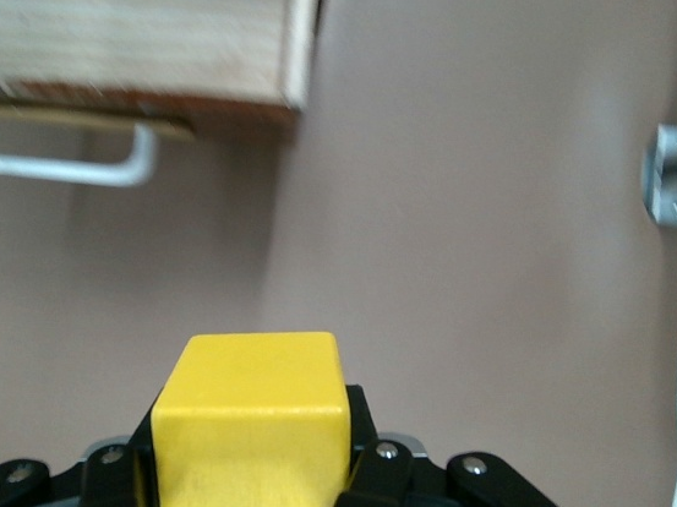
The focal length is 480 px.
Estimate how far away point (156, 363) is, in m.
0.392
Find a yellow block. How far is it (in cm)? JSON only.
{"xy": [250, 414], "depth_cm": 11.8}
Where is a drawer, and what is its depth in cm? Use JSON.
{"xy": [190, 32], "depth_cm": 28.4}
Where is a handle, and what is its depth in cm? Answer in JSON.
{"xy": [134, 172], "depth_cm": 39.7}
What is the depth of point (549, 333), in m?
0.403
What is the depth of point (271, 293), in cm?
39.8
